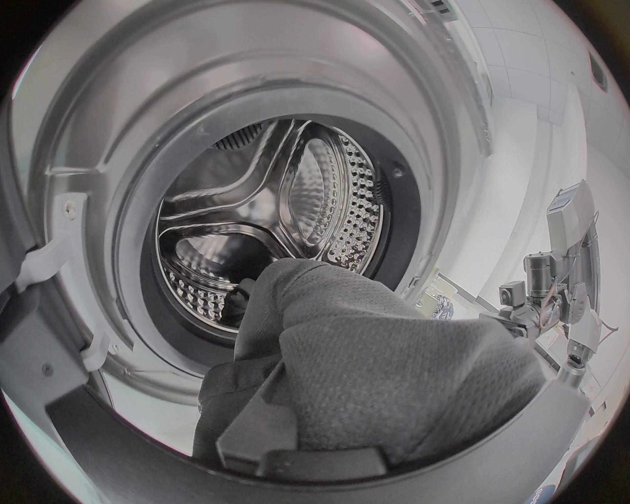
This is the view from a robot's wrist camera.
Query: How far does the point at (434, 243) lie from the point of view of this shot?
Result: Roughly 25.0 centimetres
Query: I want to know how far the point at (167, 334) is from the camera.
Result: Roughly 10.2 centimetres
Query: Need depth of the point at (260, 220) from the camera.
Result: Roughly 38.3 centimetres
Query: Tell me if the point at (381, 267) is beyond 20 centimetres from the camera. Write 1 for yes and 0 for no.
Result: 1
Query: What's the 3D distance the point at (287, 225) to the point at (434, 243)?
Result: Roughly 32.8 centimetres
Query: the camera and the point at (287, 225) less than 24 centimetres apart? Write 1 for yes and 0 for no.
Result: 0
